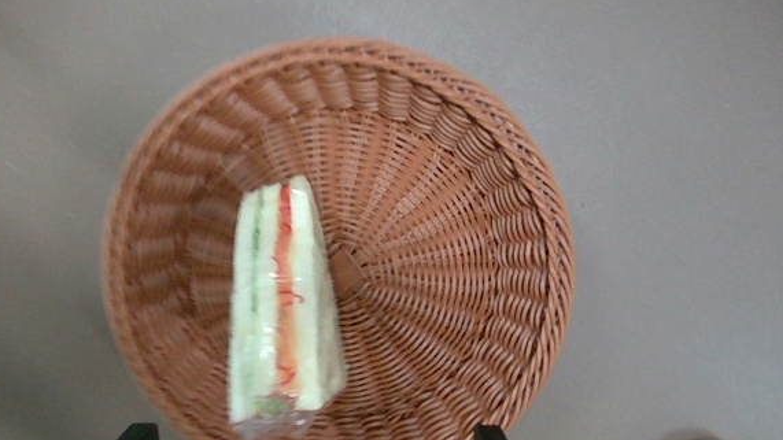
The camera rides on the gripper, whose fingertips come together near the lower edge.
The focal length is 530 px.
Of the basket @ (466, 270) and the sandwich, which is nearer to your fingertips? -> sandwich
